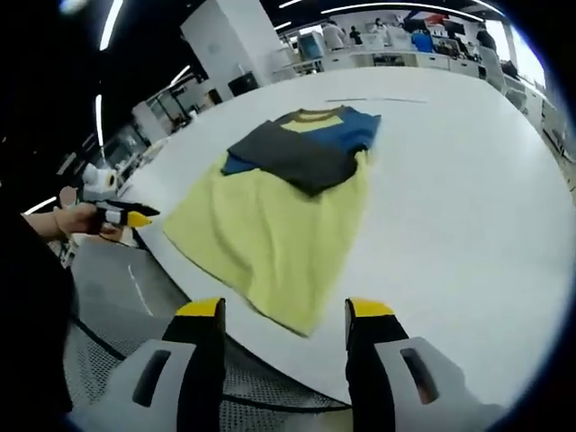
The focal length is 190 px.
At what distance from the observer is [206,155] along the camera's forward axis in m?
0.542

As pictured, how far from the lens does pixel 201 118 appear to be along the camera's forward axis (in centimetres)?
126.8

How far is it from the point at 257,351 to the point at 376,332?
0.126 m

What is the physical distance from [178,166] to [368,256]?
26.67 inches

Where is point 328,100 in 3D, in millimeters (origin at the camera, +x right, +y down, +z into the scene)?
(129, -345, 477)

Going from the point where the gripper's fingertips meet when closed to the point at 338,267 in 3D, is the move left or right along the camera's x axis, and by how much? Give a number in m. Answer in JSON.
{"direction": "right", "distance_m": 0.040}

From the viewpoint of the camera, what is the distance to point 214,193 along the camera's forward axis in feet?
1.105

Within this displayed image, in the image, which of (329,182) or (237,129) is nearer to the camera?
(329,182)

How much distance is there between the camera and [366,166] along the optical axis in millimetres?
241

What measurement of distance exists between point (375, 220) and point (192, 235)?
27.6 centimetres

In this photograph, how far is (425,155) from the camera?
215mm

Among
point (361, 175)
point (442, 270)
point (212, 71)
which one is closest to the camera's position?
point (442, 270)

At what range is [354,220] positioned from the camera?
19.8 cm

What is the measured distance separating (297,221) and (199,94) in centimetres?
606.9

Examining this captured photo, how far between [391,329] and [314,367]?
9.4cm

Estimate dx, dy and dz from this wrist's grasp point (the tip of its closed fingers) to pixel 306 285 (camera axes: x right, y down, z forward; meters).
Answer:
(0.009, 0.009, 0.043)

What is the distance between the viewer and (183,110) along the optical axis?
15.916ft

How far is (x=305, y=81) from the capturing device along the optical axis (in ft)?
2.581

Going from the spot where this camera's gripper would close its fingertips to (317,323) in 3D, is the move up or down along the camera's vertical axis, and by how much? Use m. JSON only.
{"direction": "down", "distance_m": 0.036}

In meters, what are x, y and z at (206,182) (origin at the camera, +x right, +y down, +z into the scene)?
(-0.170, -0.076, 0.389)

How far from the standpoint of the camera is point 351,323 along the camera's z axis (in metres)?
0.077

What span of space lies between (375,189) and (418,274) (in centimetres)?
11.7

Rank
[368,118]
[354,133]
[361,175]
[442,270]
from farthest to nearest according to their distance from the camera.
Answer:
[368,118]
[354,133]
[361,175]
[442,270]

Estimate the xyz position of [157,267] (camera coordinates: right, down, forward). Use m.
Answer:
(-0.233, 0.093, 0.287)

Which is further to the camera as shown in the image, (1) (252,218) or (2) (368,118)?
(2) (368,118)

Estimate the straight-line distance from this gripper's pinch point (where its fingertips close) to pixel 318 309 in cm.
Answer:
4.1

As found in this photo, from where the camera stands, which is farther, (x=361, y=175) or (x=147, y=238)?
(x=147, y=238)
